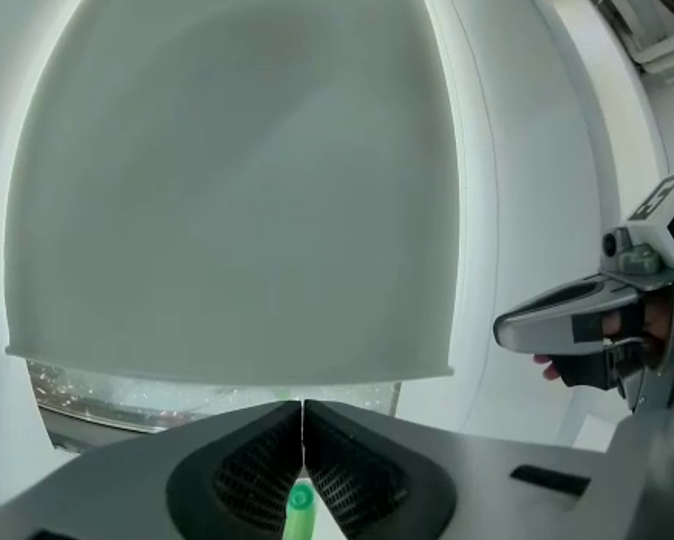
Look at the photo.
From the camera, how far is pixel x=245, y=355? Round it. 11 inches
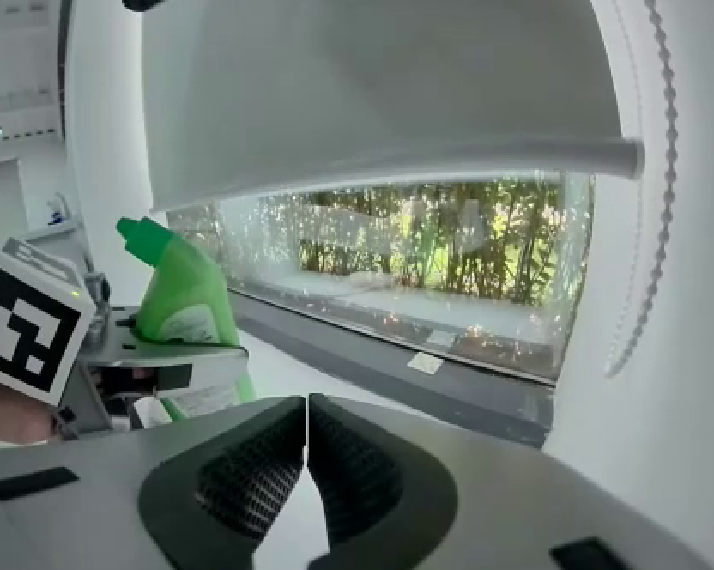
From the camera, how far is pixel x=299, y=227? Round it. 23 inches
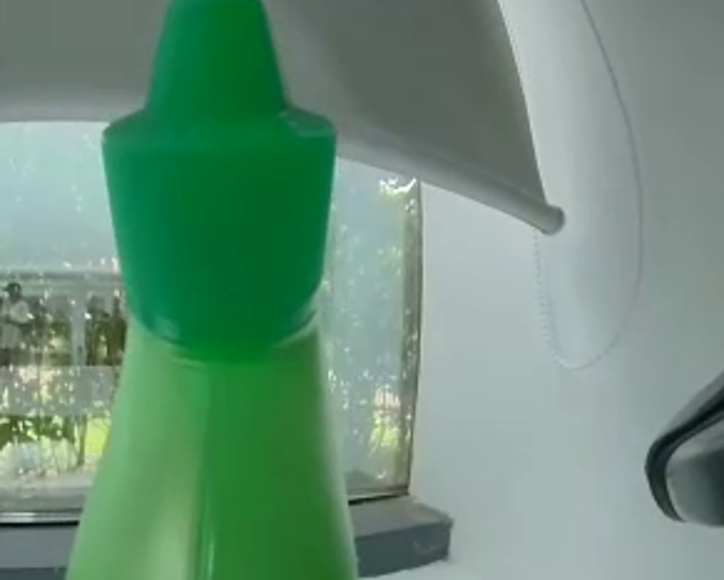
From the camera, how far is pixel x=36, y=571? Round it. 5 inches
